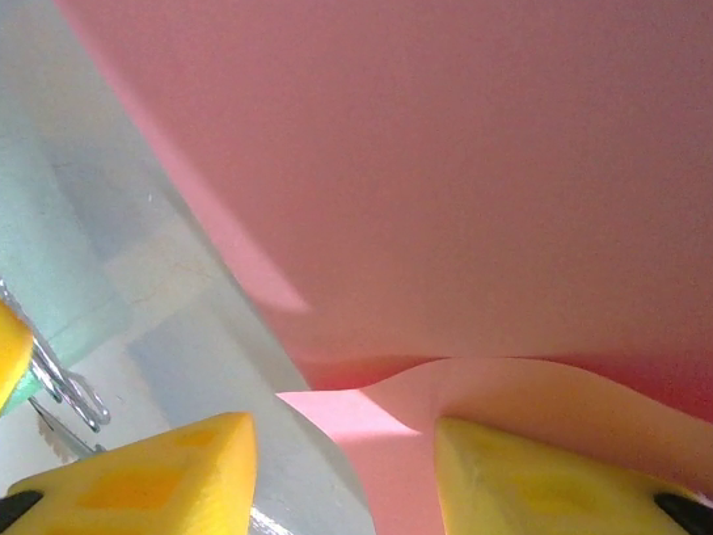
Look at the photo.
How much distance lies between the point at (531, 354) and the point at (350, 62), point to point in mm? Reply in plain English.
45 millimeters
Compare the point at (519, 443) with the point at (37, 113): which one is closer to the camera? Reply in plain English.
Going with the point at (519, 443).
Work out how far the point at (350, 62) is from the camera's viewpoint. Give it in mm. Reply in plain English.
Maybe 62 millimeters.
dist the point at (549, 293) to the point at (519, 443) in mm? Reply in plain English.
Approximately 28 millimeters.
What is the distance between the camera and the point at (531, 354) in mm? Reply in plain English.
Roughly 71 millimeters.
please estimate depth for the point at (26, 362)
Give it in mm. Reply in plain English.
Roughly 110 millimeters from the viewpoint.
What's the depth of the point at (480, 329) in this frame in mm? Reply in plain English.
The camera is 74 millimeters from the point at (480, 329).
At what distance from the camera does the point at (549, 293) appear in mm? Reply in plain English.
Looks like 63 millimeters.
